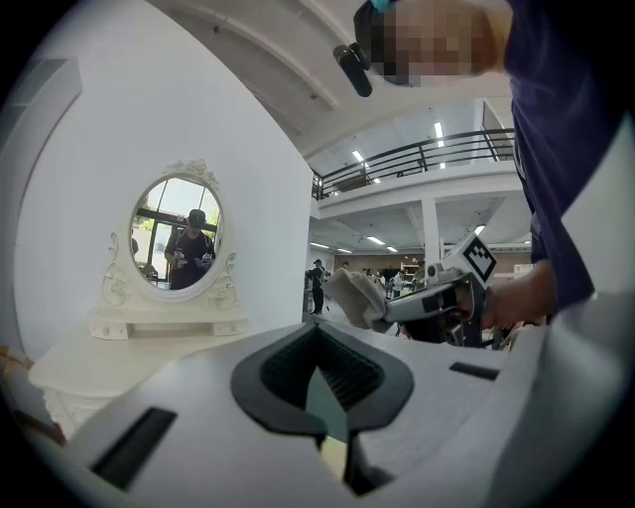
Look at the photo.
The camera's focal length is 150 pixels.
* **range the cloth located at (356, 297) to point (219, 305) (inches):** 29.4
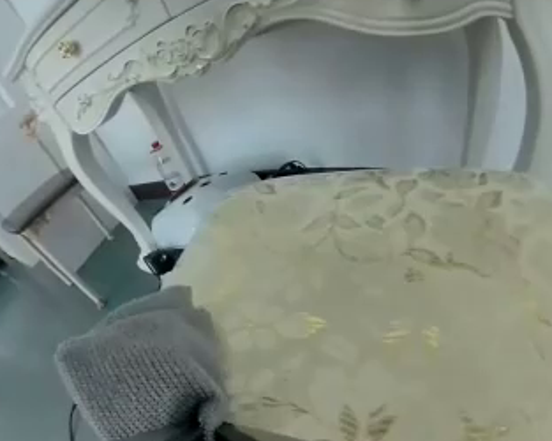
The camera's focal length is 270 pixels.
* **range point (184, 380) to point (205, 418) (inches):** 0.7
